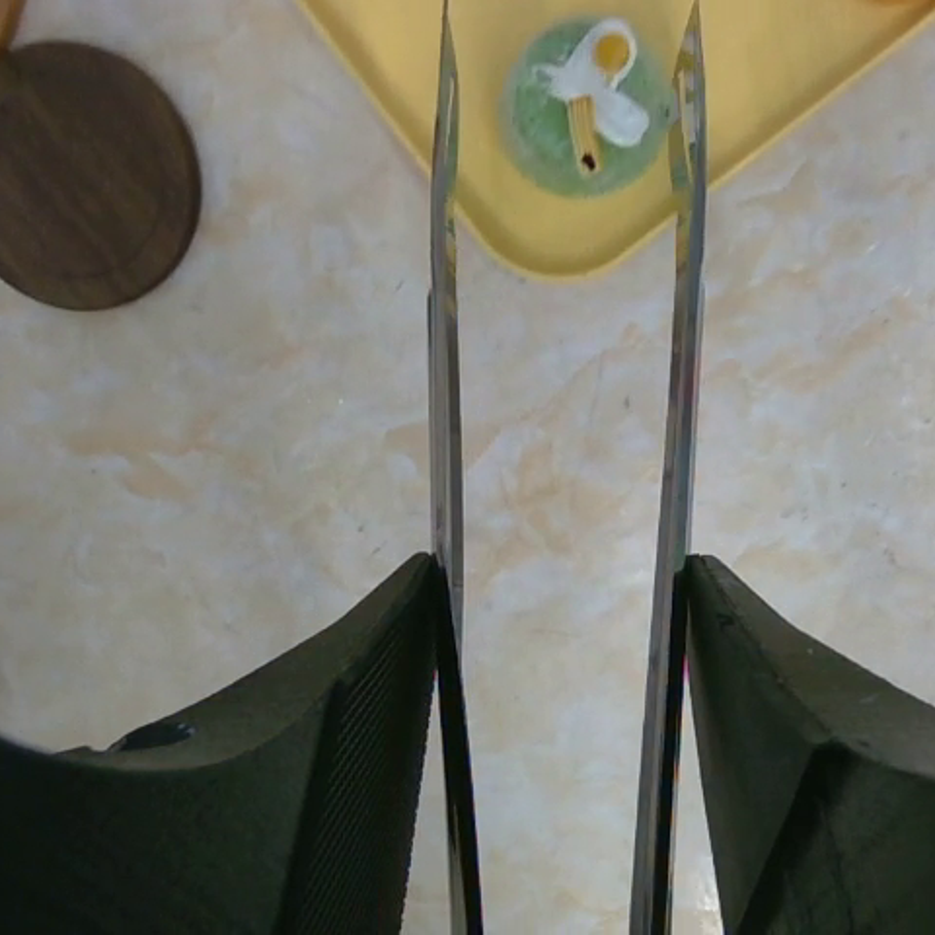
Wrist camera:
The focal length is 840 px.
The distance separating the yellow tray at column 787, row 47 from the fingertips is 21 centimetres.
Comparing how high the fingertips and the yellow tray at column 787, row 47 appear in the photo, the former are lower.
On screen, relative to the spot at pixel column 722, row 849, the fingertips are higher.
